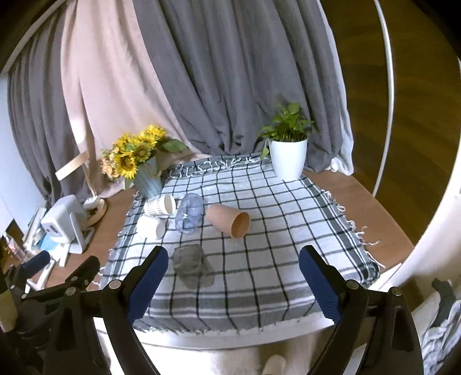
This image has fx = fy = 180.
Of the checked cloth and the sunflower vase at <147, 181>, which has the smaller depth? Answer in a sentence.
Between the checked cloth and the sunflower vase at <147, 181>, the one closer to the camera is the checked cloth.
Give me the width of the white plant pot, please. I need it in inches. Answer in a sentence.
The white plant pot has a width of 5 inches.
